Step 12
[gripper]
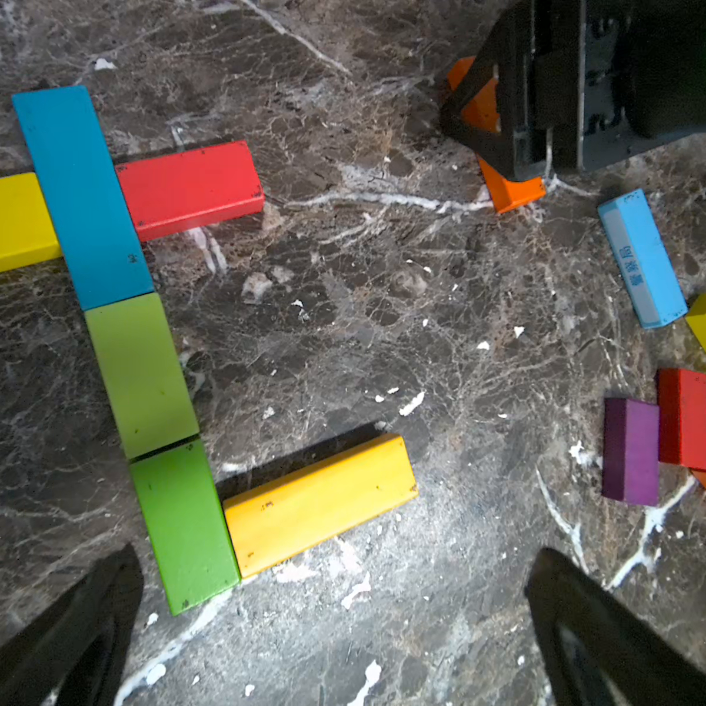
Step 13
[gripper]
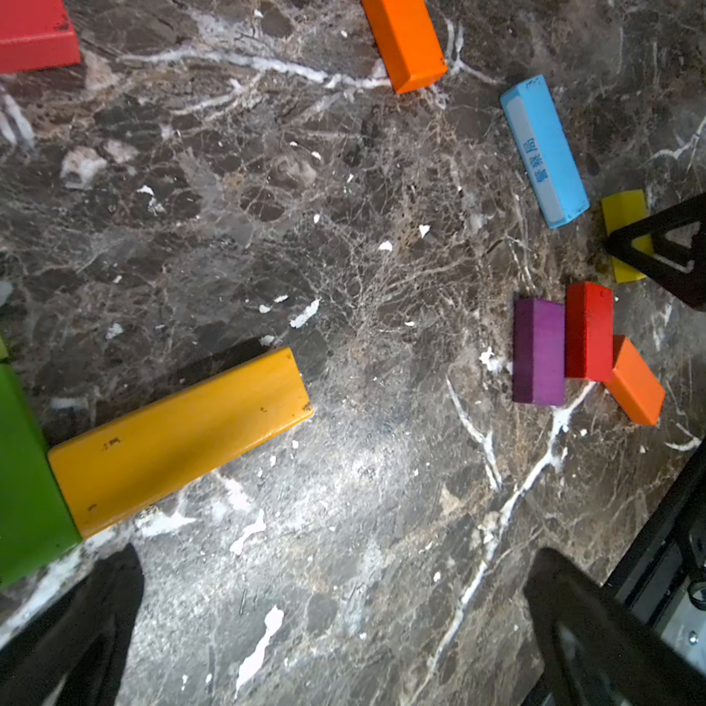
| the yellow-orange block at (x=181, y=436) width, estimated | 30 millimetres. |
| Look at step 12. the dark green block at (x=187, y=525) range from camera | 164 millimetres. |
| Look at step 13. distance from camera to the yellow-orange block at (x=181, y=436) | 143 millimetres. |
